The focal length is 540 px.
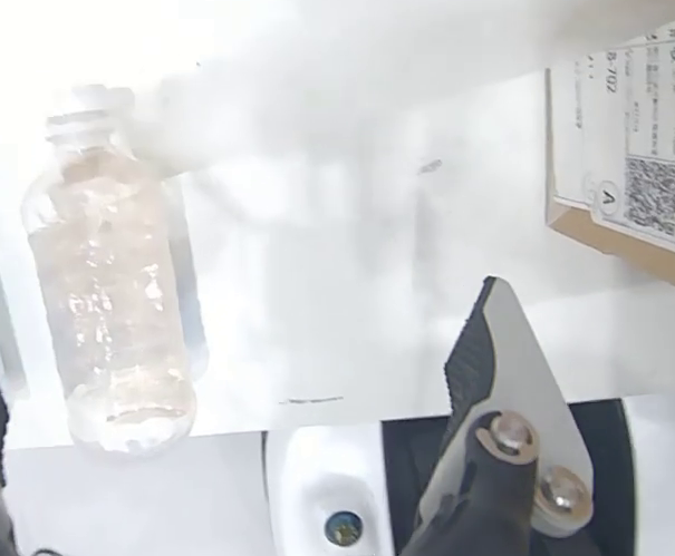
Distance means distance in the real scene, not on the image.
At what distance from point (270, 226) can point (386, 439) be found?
1.509ft

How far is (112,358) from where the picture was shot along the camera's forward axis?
0.265 m

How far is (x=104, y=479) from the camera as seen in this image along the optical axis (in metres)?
1.009

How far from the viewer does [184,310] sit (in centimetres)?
29.1

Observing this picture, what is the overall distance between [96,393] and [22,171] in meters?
0.125

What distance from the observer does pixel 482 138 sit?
287 mm

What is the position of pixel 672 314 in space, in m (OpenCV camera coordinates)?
(0.186, 0.020, 0.342)

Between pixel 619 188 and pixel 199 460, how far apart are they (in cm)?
96.0

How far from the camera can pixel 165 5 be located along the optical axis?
9.33 inches

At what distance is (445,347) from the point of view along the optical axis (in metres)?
0.326

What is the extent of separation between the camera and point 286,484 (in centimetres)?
69.3

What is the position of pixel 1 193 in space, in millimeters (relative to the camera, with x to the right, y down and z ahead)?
(-176, -45, 251)

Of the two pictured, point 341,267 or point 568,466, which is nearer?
point 568,466

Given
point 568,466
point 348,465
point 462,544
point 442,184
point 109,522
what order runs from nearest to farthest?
point 462,544
point 568,466
point 442,184
point 348,465
point 109,522

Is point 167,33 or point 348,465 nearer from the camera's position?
point 167,33

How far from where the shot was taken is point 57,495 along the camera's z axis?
39.50 inches

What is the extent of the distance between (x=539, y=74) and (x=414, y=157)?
0.071 metres

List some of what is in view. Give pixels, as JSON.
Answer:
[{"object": "clear bottle", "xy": [107, 285]}]
